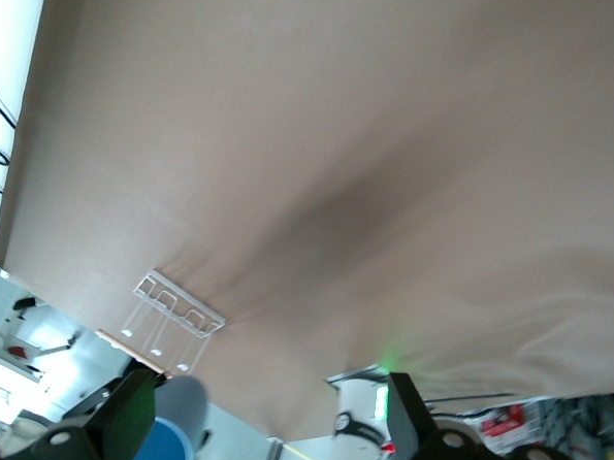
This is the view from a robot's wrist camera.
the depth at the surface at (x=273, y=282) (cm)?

86.5 centimetres

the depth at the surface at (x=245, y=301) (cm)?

94.7 centimetres

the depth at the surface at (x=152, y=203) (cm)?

81.1 centimetres

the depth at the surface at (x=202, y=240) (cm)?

84.3 centimetres

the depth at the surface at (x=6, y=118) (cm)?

76.3 centimetres

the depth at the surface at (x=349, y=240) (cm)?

72.2 centimetres

